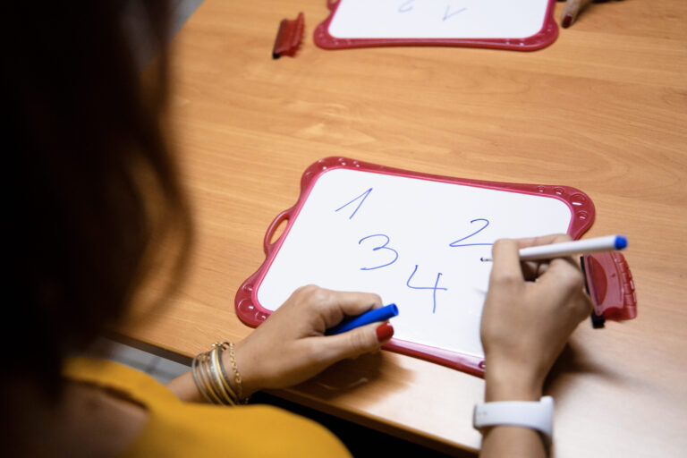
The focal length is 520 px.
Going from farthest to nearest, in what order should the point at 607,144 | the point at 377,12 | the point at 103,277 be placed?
the point at 377,12
the point at 607,144
the point at 103,277

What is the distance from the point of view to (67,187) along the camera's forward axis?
0.26m

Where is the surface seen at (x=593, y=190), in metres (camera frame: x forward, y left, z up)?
(0.59, -0.29, 0.04)

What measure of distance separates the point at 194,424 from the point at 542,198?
0.44m

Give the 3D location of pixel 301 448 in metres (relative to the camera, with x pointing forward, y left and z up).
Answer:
(0.41, 0.03, -0.18)

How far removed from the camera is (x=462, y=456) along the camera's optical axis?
46 cm

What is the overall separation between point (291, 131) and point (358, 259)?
253mm

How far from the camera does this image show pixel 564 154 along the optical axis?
632 millimetres

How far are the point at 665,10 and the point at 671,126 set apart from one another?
0.25m

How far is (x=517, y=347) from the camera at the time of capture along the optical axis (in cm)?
46

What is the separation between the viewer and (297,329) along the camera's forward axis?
510 mm

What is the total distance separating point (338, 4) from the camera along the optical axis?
91 cm

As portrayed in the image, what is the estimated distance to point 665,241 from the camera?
0.54 metres

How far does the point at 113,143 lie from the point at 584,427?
43cm

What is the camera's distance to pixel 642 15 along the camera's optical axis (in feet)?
2.52

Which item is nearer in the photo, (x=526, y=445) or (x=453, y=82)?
(x=526, y=445)

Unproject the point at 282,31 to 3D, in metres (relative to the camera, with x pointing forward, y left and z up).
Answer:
(0.88, 0.10, 0.33)

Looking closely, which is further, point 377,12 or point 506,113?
point 377,12

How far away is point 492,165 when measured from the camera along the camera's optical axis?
64 cm

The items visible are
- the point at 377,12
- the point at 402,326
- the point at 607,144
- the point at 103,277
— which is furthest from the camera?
the point at 377,12

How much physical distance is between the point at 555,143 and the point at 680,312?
248 millimetres

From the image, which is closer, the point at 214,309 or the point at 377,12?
the point at 214,309

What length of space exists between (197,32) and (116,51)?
2.43 feet
